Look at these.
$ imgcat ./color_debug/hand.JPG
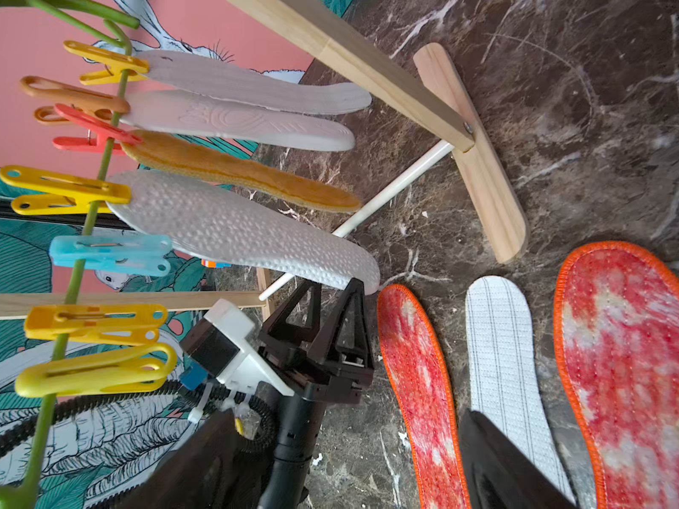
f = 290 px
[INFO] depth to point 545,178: 221 mm
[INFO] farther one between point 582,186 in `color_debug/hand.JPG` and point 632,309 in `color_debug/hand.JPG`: point 582,186 in `color_debug/hand.JPG`
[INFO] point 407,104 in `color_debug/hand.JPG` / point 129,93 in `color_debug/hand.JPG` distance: 218 mm
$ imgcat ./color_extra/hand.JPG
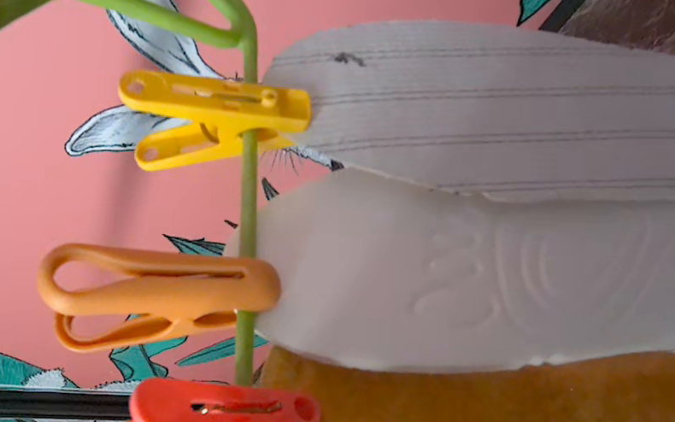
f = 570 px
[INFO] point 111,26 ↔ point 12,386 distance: 561 mm
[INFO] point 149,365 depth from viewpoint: 743 mm
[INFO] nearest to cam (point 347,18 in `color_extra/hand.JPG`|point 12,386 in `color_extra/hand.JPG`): point 347,18 in `color_extra/hand.JPG`
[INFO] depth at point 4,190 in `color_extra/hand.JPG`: 472 mm
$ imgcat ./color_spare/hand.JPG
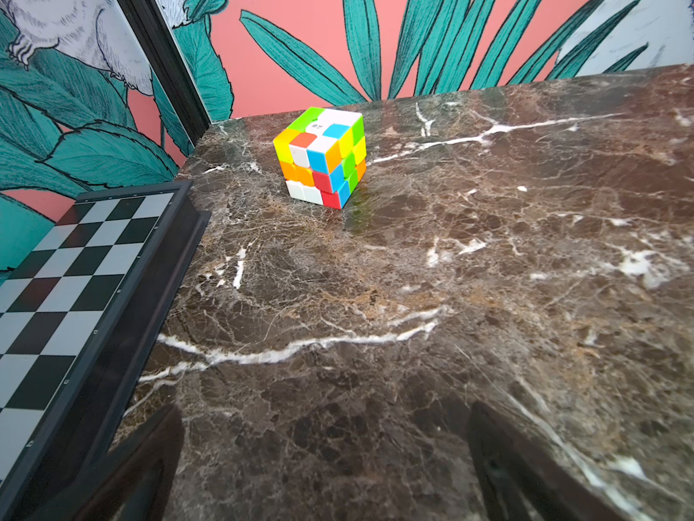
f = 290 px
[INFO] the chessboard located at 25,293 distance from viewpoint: 190 mm
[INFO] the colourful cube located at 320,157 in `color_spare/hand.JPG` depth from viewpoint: 221 mm
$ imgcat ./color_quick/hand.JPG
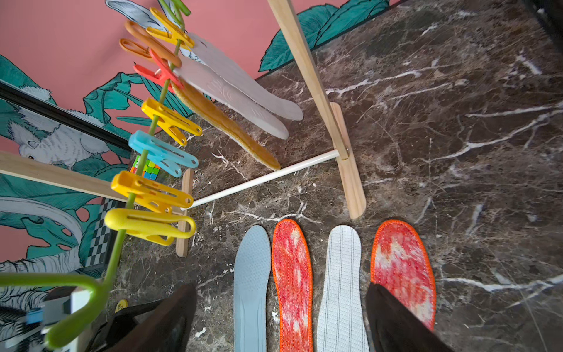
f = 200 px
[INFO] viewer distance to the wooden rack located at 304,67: 184 mm
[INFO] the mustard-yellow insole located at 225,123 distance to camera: 273 mm
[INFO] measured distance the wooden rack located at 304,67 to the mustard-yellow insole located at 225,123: 135 mm
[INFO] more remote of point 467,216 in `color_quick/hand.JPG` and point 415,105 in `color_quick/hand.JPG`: point 415,105 in `color_quick/hand.JPG`
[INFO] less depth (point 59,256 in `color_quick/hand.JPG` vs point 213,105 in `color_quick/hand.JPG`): point 213,105 in `color_quick/hand.JPG`
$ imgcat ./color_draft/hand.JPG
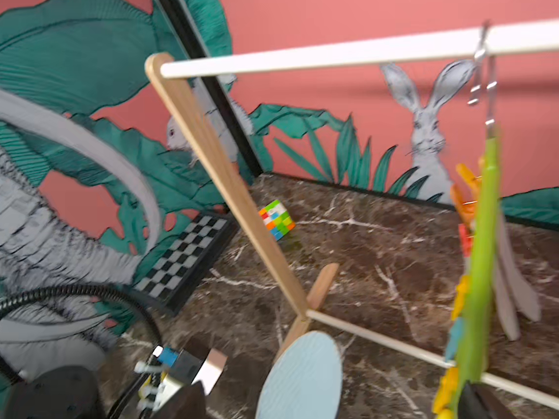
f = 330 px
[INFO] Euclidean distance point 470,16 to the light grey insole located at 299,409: 534 mm
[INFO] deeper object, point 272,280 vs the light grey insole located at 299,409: point 272,280
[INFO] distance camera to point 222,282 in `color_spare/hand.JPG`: 224 mm
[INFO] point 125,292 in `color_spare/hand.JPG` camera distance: 178 mm
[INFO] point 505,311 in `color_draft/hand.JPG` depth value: 376 mm
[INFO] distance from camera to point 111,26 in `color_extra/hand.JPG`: 392 mm
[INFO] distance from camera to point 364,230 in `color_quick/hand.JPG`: 316 mm
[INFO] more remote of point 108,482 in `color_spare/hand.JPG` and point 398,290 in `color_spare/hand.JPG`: point 398,290 in `color_spare/hand.JPG`
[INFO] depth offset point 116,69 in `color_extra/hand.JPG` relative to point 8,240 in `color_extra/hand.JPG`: -99 mm
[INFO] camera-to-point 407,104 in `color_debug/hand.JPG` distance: 194 mm
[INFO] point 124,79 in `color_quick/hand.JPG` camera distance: 577 mm
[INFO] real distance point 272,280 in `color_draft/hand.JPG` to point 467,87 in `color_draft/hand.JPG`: 503 mm
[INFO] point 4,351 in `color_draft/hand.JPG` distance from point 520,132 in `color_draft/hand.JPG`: 979 mm
